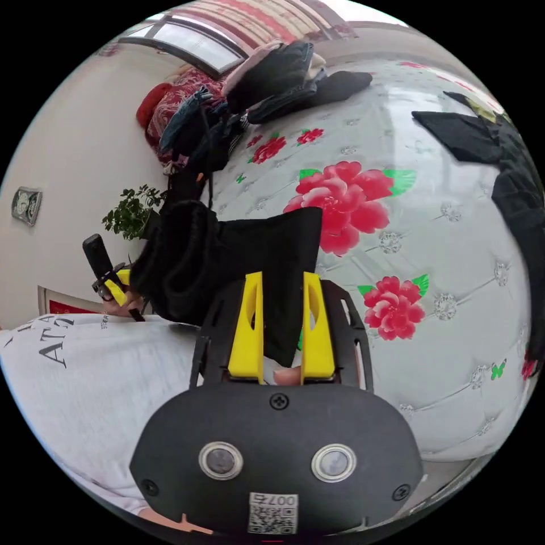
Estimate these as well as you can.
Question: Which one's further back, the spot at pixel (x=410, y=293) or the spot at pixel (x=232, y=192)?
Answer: The spot at pixel (x=232, y=192) is further.

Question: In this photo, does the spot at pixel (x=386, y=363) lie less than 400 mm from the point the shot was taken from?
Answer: yes

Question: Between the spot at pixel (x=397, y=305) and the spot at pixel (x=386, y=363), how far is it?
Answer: They're about 89 mm apart.

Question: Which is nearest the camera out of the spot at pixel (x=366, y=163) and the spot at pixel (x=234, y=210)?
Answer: The spot at pixel (x=366, y=163) is in front.

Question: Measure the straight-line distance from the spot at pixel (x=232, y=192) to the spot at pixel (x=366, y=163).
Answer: Somewhere around 491 mm.

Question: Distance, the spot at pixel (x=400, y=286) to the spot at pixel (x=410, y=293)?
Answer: approx 19 mm

